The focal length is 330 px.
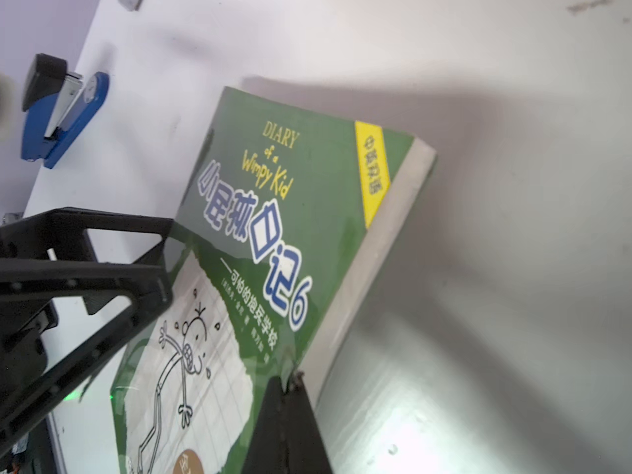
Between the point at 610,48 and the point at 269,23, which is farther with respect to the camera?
the point at 269,23

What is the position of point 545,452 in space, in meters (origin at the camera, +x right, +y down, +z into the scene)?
(0.064, 0.057, 0.108)

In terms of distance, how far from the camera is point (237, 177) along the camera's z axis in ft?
0.480

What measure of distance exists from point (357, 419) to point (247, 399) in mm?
50

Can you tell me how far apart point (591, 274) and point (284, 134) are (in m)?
0.103

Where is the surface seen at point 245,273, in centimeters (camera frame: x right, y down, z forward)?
(-2.7, 1.3, 12.6)

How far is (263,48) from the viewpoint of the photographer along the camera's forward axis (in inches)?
7.31

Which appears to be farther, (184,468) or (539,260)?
(184,468)

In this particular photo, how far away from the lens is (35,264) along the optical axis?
0.362 feet

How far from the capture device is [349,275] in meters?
0.090

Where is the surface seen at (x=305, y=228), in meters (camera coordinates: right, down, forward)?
(-0.004, -0.003, 0.105)

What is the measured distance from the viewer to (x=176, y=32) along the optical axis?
0.246 m

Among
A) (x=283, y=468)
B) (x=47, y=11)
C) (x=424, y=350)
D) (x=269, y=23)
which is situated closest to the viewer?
(x=283, y=468)

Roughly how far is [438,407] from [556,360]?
0.124 feet

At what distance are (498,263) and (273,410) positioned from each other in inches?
3.23

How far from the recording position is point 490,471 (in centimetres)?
11.4

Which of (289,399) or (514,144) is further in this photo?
(514,144)

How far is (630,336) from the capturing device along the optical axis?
99 millimetres

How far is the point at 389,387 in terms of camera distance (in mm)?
132

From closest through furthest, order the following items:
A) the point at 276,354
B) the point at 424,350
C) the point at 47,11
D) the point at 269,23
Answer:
the point at 276,354
the point at 424,350
the point at 269,23
the point at 47,11

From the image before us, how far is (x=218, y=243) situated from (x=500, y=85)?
4.83 inches

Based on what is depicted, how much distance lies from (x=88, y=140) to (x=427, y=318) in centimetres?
36.8

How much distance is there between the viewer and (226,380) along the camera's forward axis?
0.120 meters
